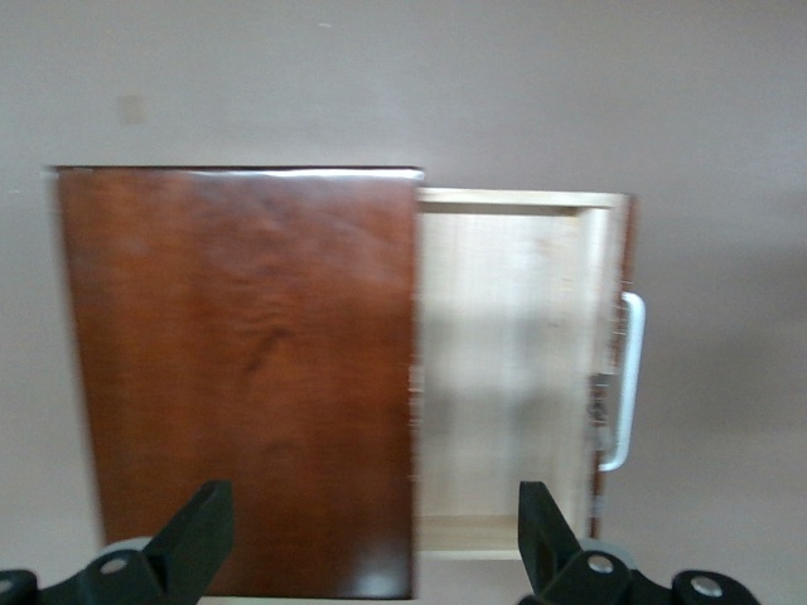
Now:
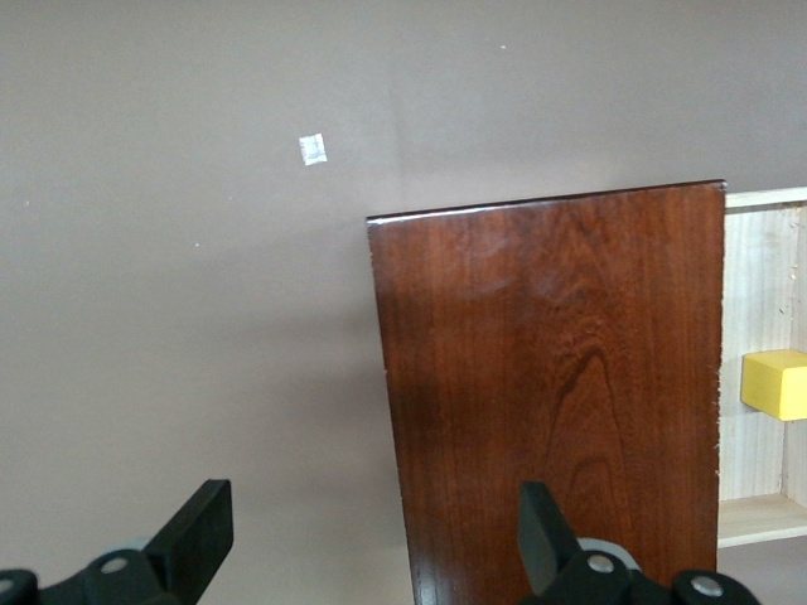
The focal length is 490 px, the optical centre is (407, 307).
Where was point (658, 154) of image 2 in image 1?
[482, 152]
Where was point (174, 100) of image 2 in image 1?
out of view
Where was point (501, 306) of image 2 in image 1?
[183, 273]
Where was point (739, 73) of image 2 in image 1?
[571, 77]
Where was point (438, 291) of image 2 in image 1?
[120, 250]
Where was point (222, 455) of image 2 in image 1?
[32, 403]
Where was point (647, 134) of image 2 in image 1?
[471, 129]
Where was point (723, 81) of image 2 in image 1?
[553, 83]
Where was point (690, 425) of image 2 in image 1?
[383, 423]
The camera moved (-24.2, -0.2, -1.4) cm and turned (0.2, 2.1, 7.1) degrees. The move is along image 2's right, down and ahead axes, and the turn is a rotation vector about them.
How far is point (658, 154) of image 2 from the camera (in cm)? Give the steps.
Same point in image 1: (482, 152)
Lens distortion: small
With the camera's turn undone = (482, 152) rotated by (-0.2, -2.1, -7.1) degrees = (444, 148)
Shift in x = 444 - 658 = -214 px
Pixels from centre = 444 - 407 = 37 px
Depth = (focal length * move right - pixels from centre * move ahead) / shift = (490 * (-24.2) - 37 * (-1.4)) / (-214) = (-11858 - (-51.8)) / (-214) = -11806.2 / (-214) = 55.2 cm
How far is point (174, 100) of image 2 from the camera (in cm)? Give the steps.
Same point in image 1: out of view, so can't triangulate
Estimated depth ~ 51.4 cm
